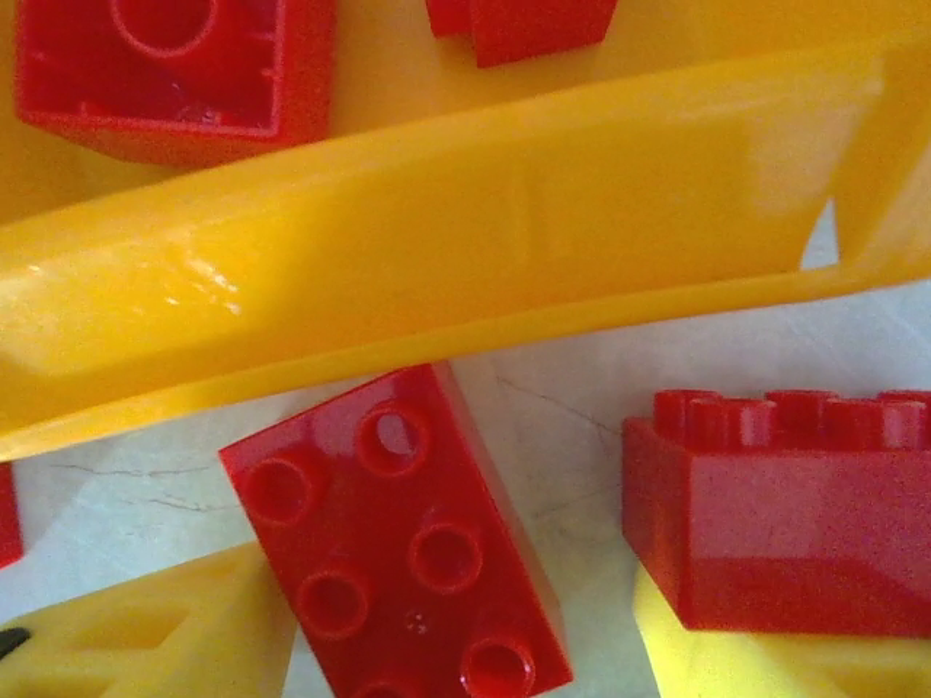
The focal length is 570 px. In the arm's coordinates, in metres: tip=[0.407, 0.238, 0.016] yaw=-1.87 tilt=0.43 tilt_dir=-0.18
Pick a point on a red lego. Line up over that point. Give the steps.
Red lego: at (393, 537)
Going straight down, the gripper lands at: (467, 566)
Gap right in the picture ≈ -0.009 m
Gap up in the picture ≈ 0.012 m
Picture right, in the arm's axes = (cos(yaw), sin(yaw)) = (cos(-1.87), sin(-1.87)) = (-0.295, -0.956)
Picture up, in the arm's axes = (-sin(yaw), cos(yaw)) = (0.956, -0.295)
Move = gap right × picture right + gap up × picture up = -0.009 × (-0.295, -0.956) + 0.012 × (0.956, -0.295) = (0.014, 0.005) m
Goal = tip + move = (0.407, 0.238) + (0.014, 0.005) = (0.421, 0.243) m
Length of the move = √(0.014² + 0.005²) = 0.015 m
Lined up before the move (within 0.02 m)? 0.015 < 0.02, so yes
